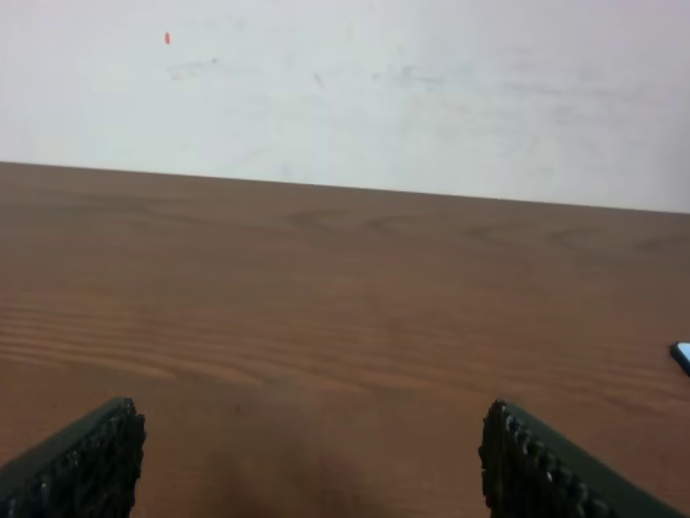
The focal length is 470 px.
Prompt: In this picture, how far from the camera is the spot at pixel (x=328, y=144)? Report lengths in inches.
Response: about 23 inches

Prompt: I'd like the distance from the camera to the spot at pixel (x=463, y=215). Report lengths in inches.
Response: about 22 inches

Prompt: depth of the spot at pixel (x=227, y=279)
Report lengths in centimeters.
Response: about 41 centimeters

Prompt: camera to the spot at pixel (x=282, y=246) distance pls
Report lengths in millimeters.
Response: about 464 millimeters

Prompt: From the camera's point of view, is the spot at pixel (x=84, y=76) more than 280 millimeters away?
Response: yes

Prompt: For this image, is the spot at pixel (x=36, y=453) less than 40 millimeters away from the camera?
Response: no

